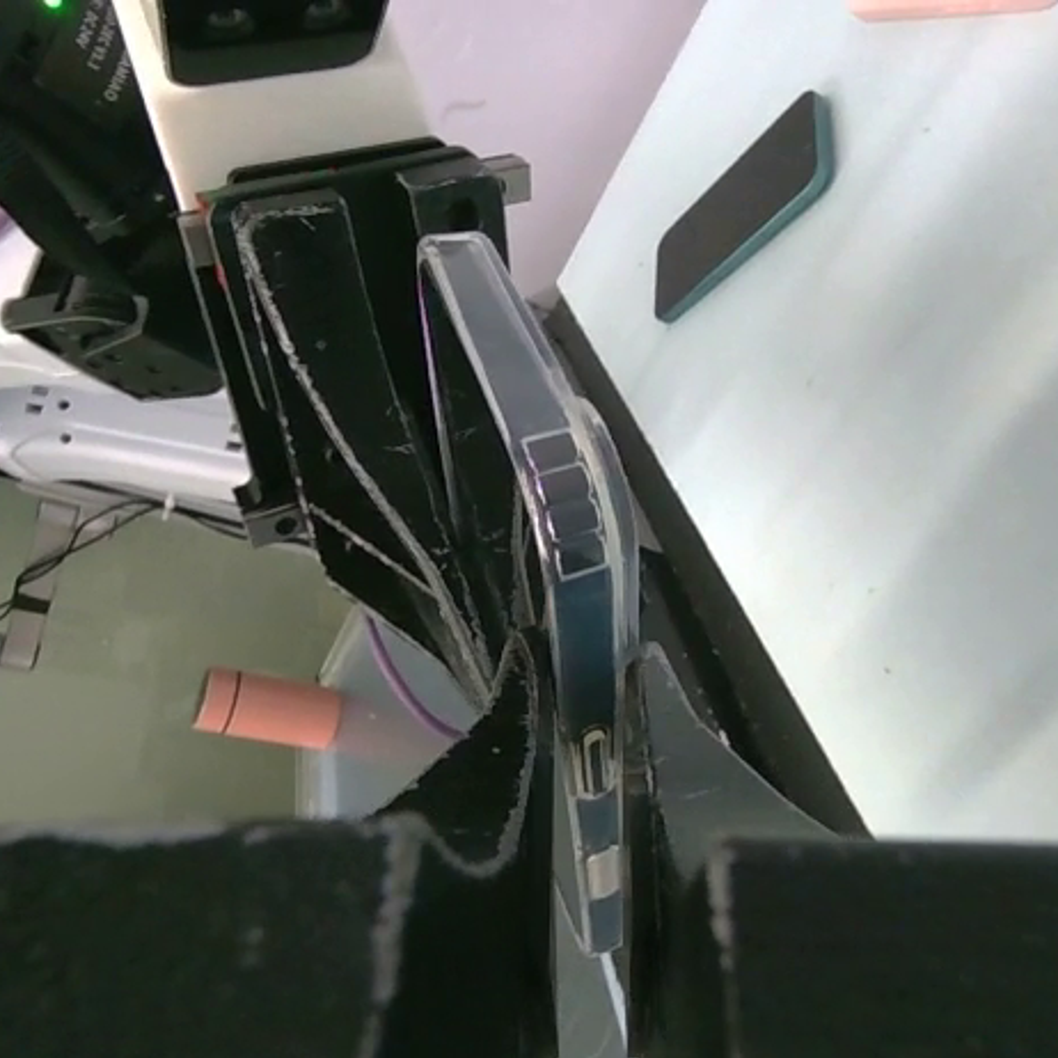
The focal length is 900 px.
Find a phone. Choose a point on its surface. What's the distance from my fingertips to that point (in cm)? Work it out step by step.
Where the fingertips would meet: at (596, 656), depth ≈ 14.9 cm
Phone: at (784, 172), depth ≈ 47.9 cm
Forward = object depth − fingertip depth = 47.9 − 14.9 = 33.0 cm
Right of the fingertips ≈ 9.9 cm
Down from the fingertips ≈ -22.2 cm
Total distance = √(forward² + right² + down²) = √(33.0² + 9.9² + (-22.2)²) = 41.0 cm
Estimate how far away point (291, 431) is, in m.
0.211
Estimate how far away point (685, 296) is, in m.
0.537
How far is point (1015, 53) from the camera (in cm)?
37.0
